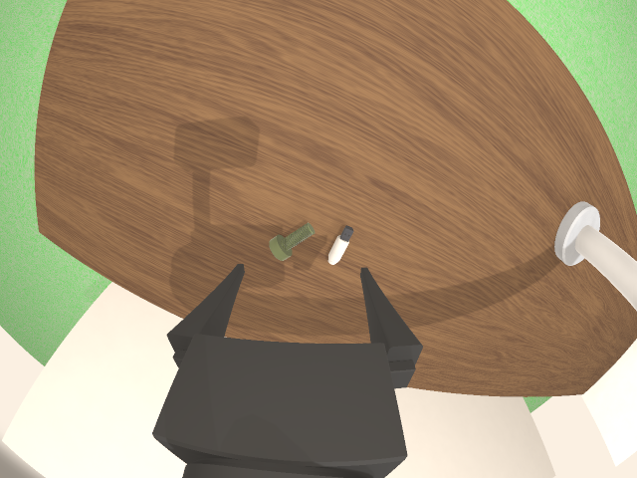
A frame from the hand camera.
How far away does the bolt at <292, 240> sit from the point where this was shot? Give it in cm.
23.2 centimetres
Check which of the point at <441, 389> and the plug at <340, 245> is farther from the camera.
the point at <441, 389>
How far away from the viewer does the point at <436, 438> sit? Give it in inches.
24.7 inches
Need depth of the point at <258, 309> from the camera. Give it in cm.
29.3 centimetres
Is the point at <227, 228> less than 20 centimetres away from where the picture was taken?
no
